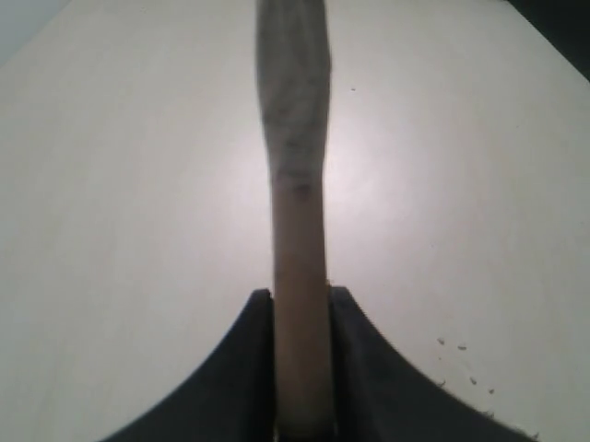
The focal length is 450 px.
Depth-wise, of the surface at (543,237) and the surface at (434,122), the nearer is the surface at (543,237).
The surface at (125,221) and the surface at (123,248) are three centimetres apart.
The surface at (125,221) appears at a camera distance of thirty-four centimetres.
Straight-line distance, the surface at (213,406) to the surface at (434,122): forty-four centimetres.
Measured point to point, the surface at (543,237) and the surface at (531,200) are four centimetres apart.
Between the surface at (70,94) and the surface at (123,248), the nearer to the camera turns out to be the surface at (123,248).
